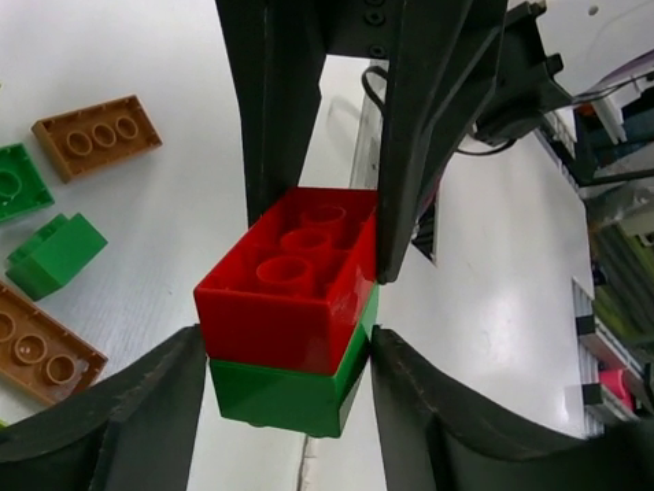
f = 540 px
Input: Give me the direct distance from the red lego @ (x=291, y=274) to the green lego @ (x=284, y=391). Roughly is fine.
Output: around 27 millimetres
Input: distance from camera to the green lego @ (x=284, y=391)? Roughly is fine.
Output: around 120 millimetres
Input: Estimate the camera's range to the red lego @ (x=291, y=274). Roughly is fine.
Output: around 127 millimetres
